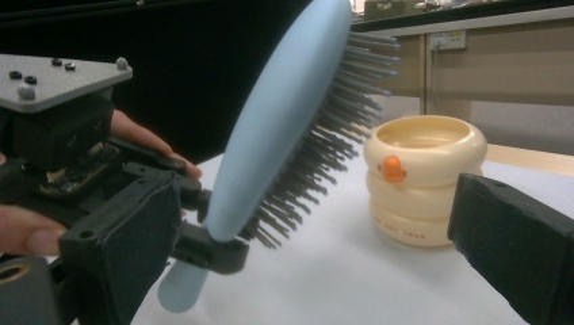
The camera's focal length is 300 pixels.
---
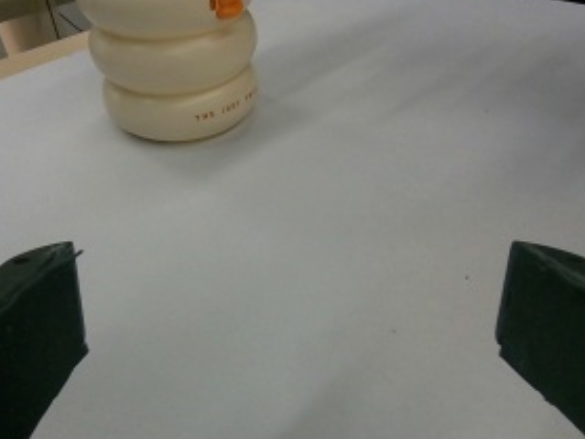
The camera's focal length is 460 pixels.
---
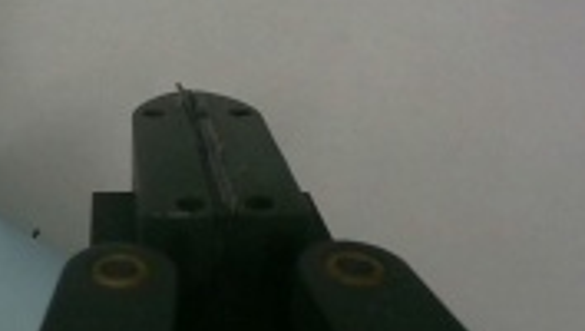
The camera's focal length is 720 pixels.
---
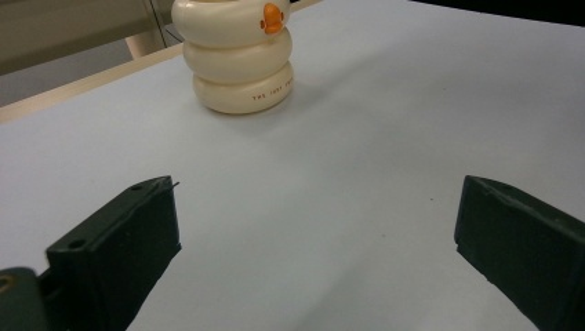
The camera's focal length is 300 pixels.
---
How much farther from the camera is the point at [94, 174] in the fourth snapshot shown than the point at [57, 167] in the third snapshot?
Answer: 122mm
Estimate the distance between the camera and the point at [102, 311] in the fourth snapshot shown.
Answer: Approx. 62mm
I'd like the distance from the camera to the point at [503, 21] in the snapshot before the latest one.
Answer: Approx. 151mm
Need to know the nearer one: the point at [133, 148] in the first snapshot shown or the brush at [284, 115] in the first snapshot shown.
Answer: The brush at [284, 115] in the first snapshot shown
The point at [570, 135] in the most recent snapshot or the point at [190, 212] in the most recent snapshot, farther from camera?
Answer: The point at [570, 135] in the most recent snapshot
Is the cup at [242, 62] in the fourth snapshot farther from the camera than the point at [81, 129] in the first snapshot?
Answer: Yes
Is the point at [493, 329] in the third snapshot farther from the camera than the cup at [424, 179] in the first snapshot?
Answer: No
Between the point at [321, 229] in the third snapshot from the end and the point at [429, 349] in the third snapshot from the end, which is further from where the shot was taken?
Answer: The point at [321, 229] in the third snapshot from the end
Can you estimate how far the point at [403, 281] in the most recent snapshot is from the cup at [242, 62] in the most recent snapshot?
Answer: Approx. 204mm
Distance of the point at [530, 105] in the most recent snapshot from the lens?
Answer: Approx. 280mm
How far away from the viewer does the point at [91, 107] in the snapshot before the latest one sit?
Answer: Approx. 127mm
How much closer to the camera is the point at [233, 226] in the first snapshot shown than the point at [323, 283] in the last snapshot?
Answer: 45mm
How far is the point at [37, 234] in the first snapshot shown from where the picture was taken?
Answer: Approx. 130mm
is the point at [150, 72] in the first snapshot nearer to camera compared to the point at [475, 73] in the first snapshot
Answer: Yes
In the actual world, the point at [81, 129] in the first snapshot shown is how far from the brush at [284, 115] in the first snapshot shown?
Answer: Approx. 115mm
